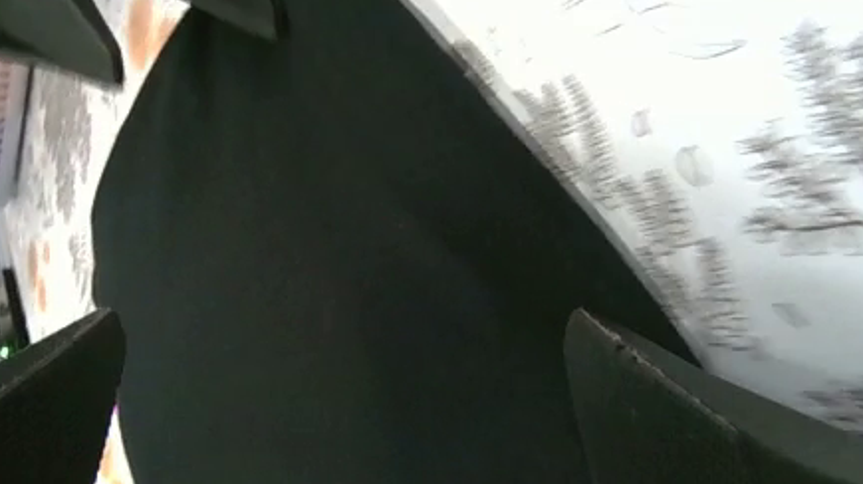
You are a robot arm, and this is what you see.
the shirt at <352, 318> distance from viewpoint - 210 mm
